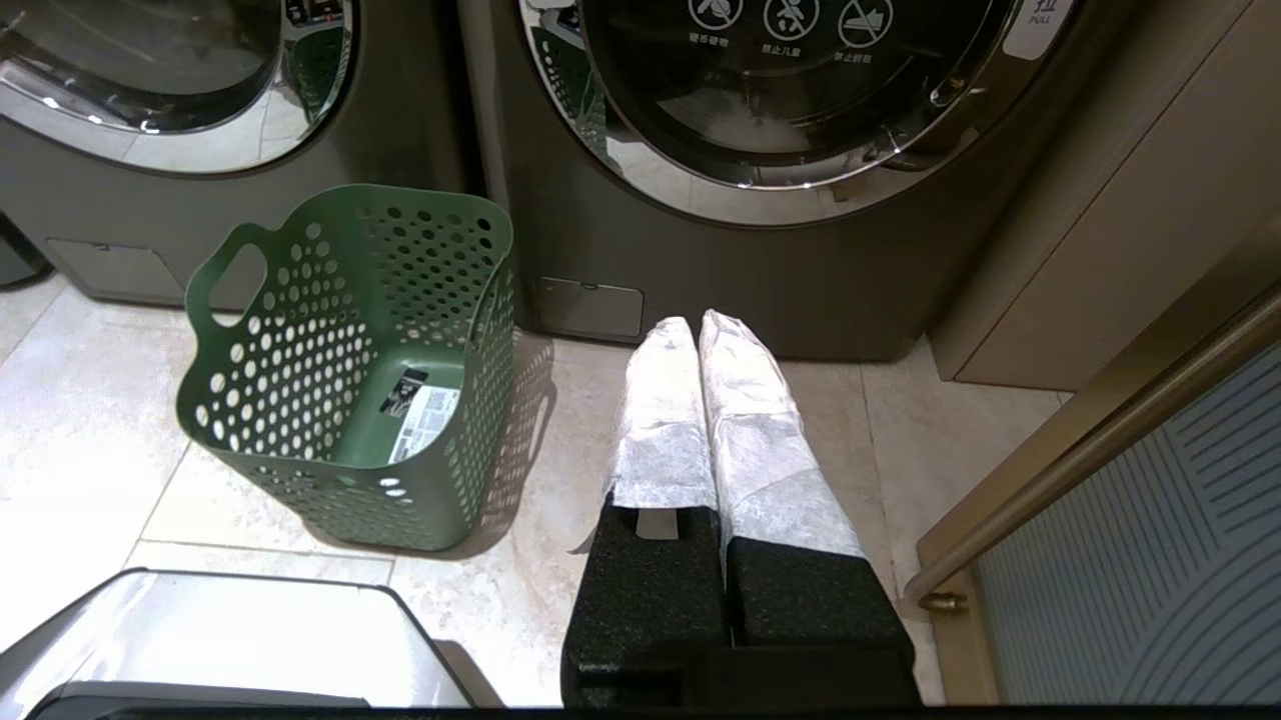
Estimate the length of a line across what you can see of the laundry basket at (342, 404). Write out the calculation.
Actual size ≈ 43.1 cm
Endpoints: (331, 535), (362, 185)
Size in the image = sqrt((362 - 331)^2 + (535 - 185)^2) = 351 px
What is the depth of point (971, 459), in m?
1.00
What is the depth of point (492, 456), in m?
0.89
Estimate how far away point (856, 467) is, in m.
0.97
